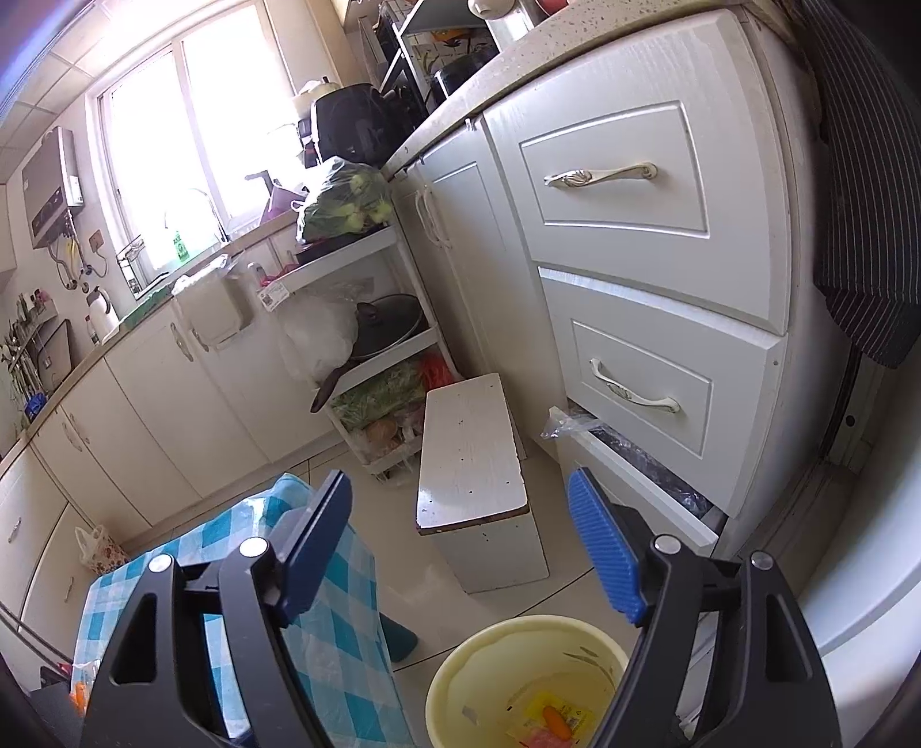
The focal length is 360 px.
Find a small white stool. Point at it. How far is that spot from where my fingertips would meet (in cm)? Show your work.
Where the fingertips would meet: at (463, 483), depth ≈ 12.9 cm
Small white stool: at (475, 510), depth ≈ 48.6 cm
Ahead = object depth - fingertip depth = 48.6 - 12.9 = 35.7 cm
Right of the fingertips ≈ 2.0 cm
Down from the fingertips ≈ 14.1 cm
Distance = sqrt(ahead^2 + right^2 + down^2) = sqrt(35.7^2 + 2.0^2 + 14.1^2) = 38.4 cm
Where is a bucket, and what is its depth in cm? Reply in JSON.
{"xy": [535, 681], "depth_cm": 39.6}
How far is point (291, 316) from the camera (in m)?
0.741
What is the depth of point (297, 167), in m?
1.191
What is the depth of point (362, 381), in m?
0.857
